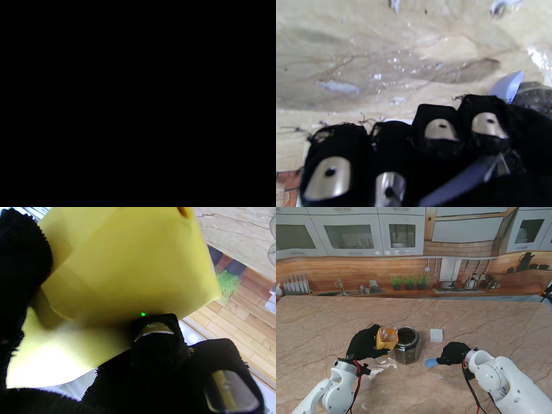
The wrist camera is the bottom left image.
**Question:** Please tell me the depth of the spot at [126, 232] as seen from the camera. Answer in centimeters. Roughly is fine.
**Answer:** 7 centimeters

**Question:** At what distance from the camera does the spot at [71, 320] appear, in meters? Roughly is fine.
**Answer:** 0.09 meters

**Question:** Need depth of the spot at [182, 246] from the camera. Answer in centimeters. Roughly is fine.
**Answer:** 8 centimeters

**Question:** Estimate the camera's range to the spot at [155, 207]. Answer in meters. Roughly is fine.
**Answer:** 0.06 meters

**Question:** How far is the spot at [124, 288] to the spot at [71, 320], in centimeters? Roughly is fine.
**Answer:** 3 centimeters

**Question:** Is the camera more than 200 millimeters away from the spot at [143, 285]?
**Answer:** nope

